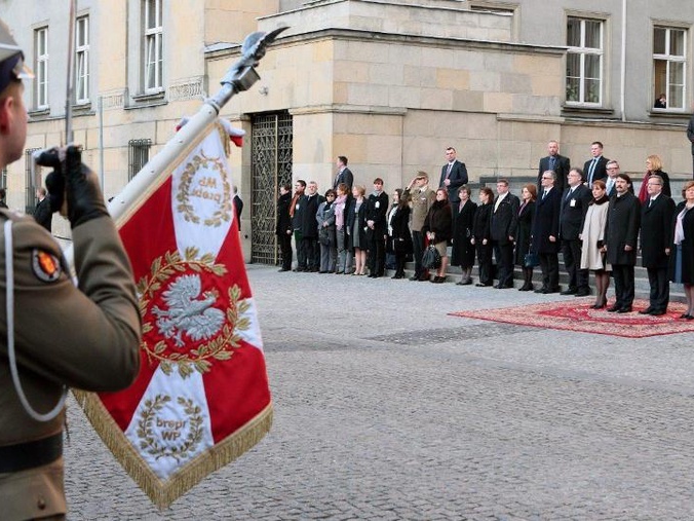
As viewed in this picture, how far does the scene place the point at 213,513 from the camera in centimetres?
662

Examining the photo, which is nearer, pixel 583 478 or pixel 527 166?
pixel 583 478

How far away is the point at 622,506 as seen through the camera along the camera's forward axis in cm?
684

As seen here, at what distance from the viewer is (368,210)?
83.8 ft

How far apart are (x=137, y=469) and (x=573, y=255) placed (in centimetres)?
1741

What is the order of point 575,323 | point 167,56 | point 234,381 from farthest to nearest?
point 167,56
point 575,323
point 234,381

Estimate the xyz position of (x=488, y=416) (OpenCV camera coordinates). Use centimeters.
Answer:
(102, 113, 969)

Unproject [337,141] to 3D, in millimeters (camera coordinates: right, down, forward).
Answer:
(-201, -2454, 27565)

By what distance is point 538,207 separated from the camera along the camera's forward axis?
71.7ft

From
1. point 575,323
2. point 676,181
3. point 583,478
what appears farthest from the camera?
point 676,181

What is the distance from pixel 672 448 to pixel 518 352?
558 centimetres

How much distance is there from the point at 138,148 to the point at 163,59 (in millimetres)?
2570

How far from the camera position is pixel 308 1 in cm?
3370

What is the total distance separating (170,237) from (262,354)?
47 cm

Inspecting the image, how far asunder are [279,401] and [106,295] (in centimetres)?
775

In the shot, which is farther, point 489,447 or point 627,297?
point 627,297

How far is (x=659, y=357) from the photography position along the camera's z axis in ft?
45.6

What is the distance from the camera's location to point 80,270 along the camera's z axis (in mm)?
2688

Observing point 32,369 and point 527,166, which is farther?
point 527,166

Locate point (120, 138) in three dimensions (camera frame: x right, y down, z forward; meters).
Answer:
(-6.16, -3.33, 36.46)

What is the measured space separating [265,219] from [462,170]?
6207mm

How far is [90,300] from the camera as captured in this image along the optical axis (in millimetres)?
2590

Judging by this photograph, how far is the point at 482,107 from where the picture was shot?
1170 inches
